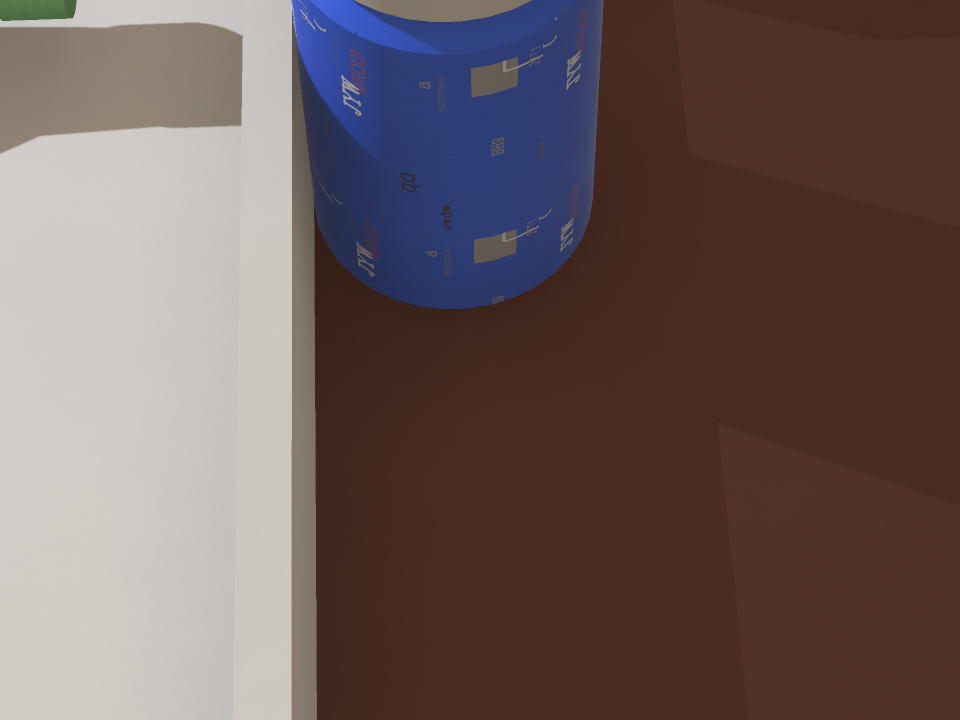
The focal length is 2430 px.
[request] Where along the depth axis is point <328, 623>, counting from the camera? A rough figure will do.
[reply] 54 centimetres
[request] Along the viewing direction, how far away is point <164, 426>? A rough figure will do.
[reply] 57 centimetres
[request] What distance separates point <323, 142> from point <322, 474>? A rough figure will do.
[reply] 8 centimetres
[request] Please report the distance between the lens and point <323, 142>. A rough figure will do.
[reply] 55 centimetres
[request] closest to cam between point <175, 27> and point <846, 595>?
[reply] Point <846, 595>
